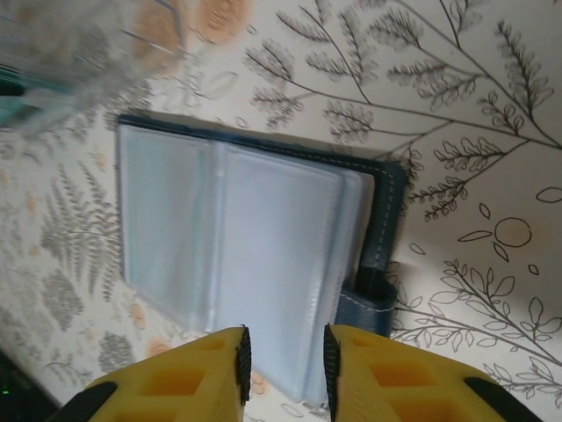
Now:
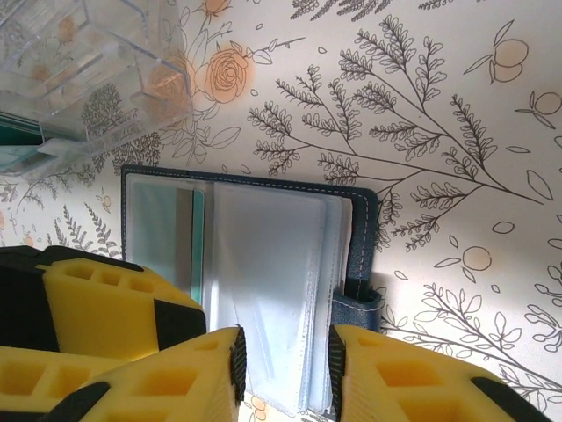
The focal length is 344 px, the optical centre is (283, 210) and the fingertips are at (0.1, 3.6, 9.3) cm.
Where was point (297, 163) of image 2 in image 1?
[300, 114]
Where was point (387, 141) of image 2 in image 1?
[409, 86]
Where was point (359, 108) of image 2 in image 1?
[375, 44]
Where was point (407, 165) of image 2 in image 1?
[431, 116]
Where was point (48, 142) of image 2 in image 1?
[31, 93]
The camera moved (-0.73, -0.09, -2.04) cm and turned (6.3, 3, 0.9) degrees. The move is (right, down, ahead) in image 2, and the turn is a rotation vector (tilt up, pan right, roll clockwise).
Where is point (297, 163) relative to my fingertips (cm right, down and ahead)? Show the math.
In image 1: (300, 114)
Lens distortion: small
Corrected for the turn = (300, 114) rotated by (-6.3, -3, -0.9) degrees = (281, 154)
Parallax in x = 281 - 297 = -16 px
Pixels from centre = 281 - 283 = -2 px
Depth = (focal length × move right - pixels from centre × move ahead) / parallax = (344 × (-0.73) - (-2) × (-2.04)) / (-16) = (-251.12 - 4.08) / (-16) = -255.2 / (-16) = 15.9 cm
Right of the camera = (x - centre x) × depth / focal length = (297 - 283) × 15.9 / 344 = 0.6 cm
Down from the camera = (y - centre y) × depth / focal length = (163 - 210) × 15.9 / 344 = -2.2 cm
From the fingertips = (right, down, depth) - fingertips = (0.6, -2.2, 15.9) - (0.1, 3.6, 9.3) = (0.5, -5.8, 6.6) cm
Is that point where the fingertips would close? no
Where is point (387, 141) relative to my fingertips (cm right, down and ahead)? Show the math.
In image 1: (409, 86)
Lens distortion: small
Corrected for the turn = (409, 86) rotated by (-6.3, -3, -0.9) degrees = (384, 127)
Parallax in y = 127 - 141 = -14 px
Pixels from centre = 127 - 210 = -83 px
Depth = (focal length × move down - pixels from centre × move ahead) / parallax = (344 × (-0.09) - (-83) × (-2.04)) / (-14) = (-30.96 - 169.32) / (-14) = -200.28 / (-14) = 14.3 cm
Right of the camera = (x - centre x) × depth / focal length = (387 - 283) × 14.3 / 344 = 4.3 cm
Down from the camera = (y - centre y) × depth / focal length = (141 - 210) × 14.3 / 344 = -2.9 cm
From the fingertips = (right, down, depth) - fingertips = (4.3, -2.9, 14.3) - (0.1, 3.6, 9.3) = (4.2, -6.5, 5.0) cm
Is that point where the fingertips would close? no
